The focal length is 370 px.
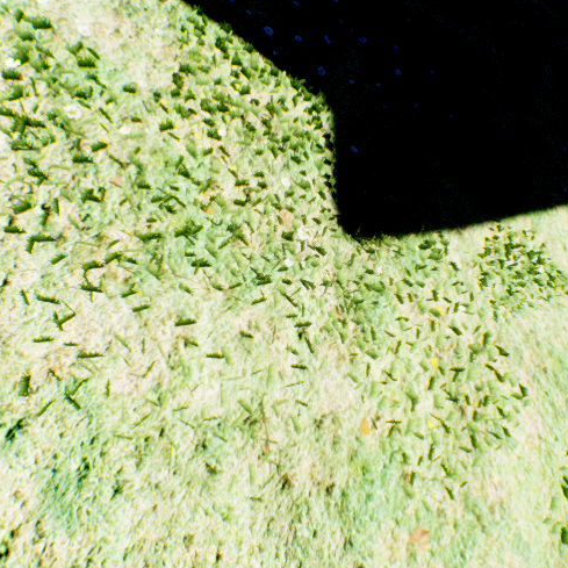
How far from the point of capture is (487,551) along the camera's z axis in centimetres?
255

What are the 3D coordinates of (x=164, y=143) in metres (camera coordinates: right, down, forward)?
(-0.83, -1.00, 2.65)

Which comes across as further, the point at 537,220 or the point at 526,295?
the point at 537,220

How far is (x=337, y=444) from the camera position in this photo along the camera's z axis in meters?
2.43

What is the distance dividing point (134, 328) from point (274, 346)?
86 centimetres

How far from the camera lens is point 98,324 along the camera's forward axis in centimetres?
216

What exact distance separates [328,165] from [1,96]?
88.5 inches

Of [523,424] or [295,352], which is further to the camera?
[523,424]

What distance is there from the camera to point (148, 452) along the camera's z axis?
6.78ft

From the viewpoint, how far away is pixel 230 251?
101 inches

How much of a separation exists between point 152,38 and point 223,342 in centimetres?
246

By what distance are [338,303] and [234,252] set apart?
865 millimetres

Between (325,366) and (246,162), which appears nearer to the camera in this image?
(325,366)

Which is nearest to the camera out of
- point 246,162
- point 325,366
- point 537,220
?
point 325,366

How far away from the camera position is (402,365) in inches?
110

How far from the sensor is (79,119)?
248 cm

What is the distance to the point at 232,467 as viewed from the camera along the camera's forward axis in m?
2.18

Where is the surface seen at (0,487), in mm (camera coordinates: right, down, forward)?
(-1281, 920, 1831)

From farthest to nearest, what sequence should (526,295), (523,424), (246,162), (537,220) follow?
(537,220), (526,295), (523,424), (246,162)

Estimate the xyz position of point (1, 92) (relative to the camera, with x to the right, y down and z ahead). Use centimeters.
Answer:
(-172, -118, 236)

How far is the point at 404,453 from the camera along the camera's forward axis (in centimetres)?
251

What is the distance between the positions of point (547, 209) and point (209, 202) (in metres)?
4.51

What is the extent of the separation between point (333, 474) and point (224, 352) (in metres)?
1.03
